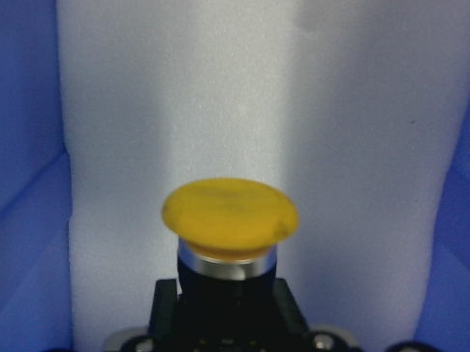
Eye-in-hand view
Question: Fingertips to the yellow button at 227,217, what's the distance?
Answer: 3.8 cm

